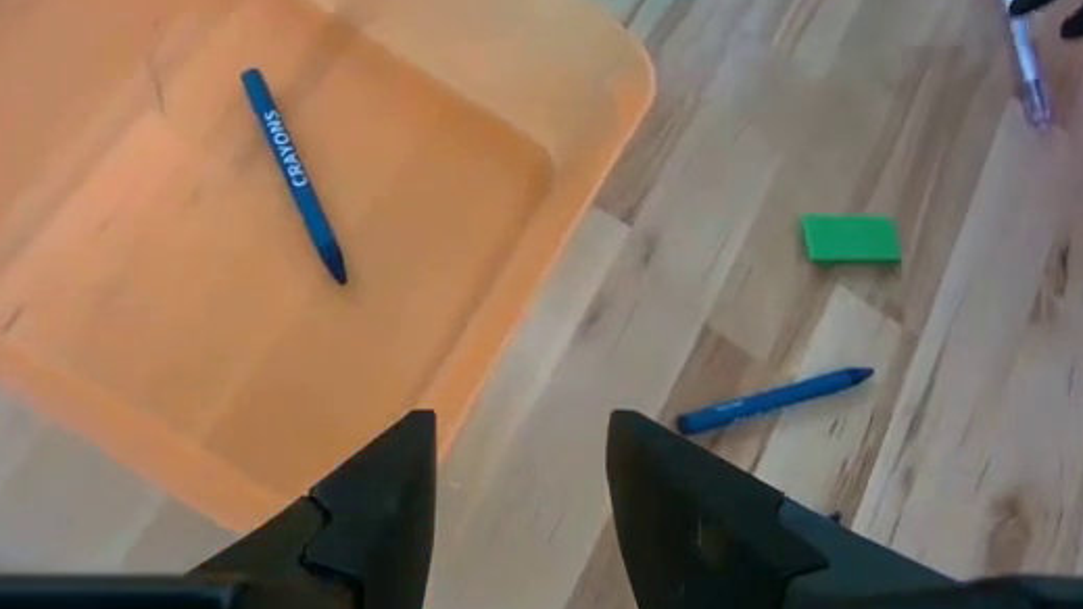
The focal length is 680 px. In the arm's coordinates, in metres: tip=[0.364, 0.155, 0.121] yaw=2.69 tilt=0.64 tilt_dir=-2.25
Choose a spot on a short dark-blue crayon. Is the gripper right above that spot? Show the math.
Short dark-blue crayon: pixel (295, 176)
Going straight down, the gripper lands at: (438, 483)
Error right in the image ≈ -0.055 m
Error up in the image ≈ 0.109 m
Image right, in the arm's axes = (cos(yaw), sin(yaw)) = (cos(2.69), sin(2.69)) = (-0.900, 0.436)
Image up, in the arm's axes = (-sin(yaw), cos(yaw)) = (-0.436, -0.900)
Move = error right × image right + error up × image up = -0.055 × (-0.900, 0.436) + 0.109 × (-0.436, -0.900) = (0.002, -0.122) m
Goal = tip + move = (0.364, 0.155) + (0.002, -0.122) = (0.366, 0.033) m
Distance to move = √(0.002² + (-0.122)²) = 0.122 m
Lined up (within 0.02 m)? 0.122 ≥ 0.02, so no
